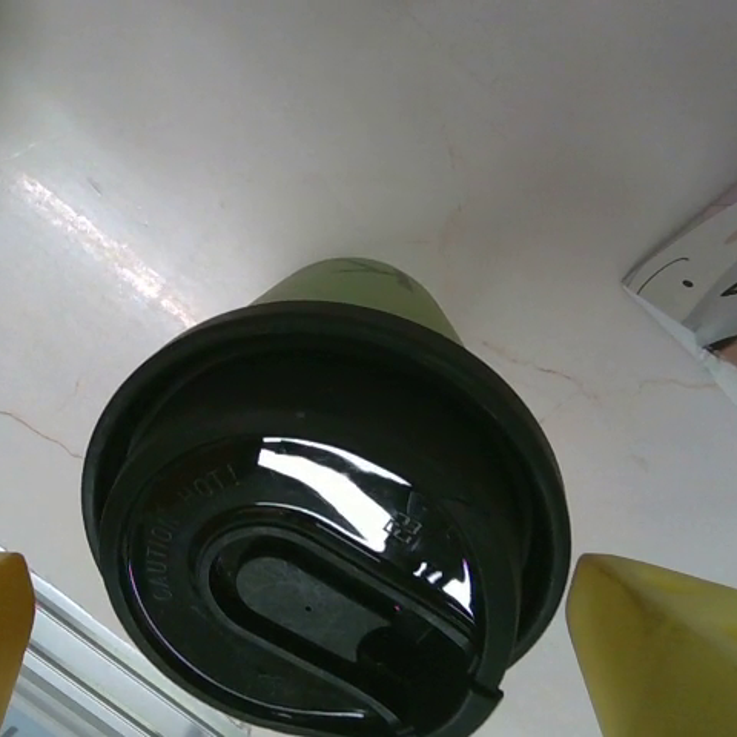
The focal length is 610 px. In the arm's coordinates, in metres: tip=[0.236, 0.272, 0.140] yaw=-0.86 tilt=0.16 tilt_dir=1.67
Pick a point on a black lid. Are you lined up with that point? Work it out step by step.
Black lid: at (327, 515)
Spot straight below the gripper: (302, 574)
Offset right in the picture ≈ 0.004 m
Offset up in the picture ≈ 0.011 m
Picture right, in the arm's axes = (cos(yaw), sin(yaw)) = (cos(-0.86), sin(-0.86)) = (0.652, -0.758)
Picture up, in the arm's axes = (-sin(yaw), cos(yaw)) = (0.758, 0.652)
Move = offset right × picture right + offset up × picture up = 0.004 × (0.652, -0.758) + 0.011 × (0.758, 0.652) = (0.011, 0.004) m
Target = tip + move = (0.236, 0.272) + (0.011, 0.004) = (0.247, 0.276) m
Distance to move = √(0.011² + 0.004²) = 0.012 m
Lined up (within 0.02 m)? 0.012 < 0.02, so yes
